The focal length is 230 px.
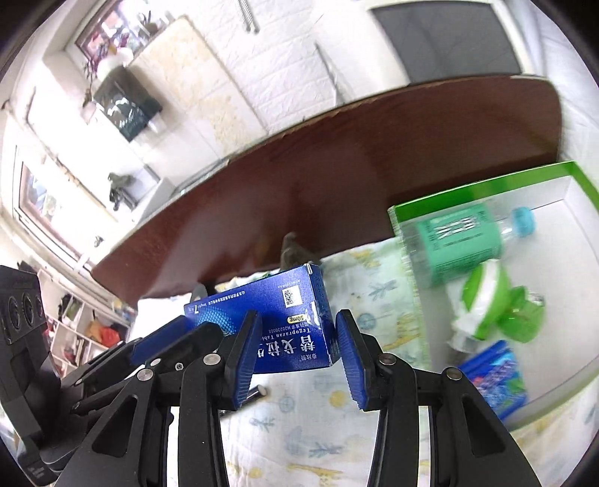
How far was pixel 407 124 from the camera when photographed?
14.0 cm

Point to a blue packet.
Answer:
(494, 375)

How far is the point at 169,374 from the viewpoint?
0.227ft

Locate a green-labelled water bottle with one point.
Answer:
(464, 239)

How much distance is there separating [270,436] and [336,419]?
7.5 centimetres

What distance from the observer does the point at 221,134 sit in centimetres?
63.3

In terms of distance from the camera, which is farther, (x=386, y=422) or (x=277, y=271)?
(x=277, y=271)

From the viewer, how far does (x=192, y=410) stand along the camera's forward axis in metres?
0.049

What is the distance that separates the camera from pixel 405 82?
0.140m

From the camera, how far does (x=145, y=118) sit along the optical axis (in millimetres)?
483

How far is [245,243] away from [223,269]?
6.7 centimetres

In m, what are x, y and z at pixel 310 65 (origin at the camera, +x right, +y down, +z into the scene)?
(0.035, -0.521, 0.471)

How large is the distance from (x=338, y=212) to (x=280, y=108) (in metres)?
0.547

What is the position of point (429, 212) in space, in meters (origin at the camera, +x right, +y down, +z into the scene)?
(0.126, -0.042, 0.192)

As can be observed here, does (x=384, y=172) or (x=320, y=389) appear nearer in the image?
(x=384, y=172)

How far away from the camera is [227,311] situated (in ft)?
0.428

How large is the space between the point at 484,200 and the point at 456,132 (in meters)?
0.082

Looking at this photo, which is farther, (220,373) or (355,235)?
(355,235)

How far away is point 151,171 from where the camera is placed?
2.314 feet
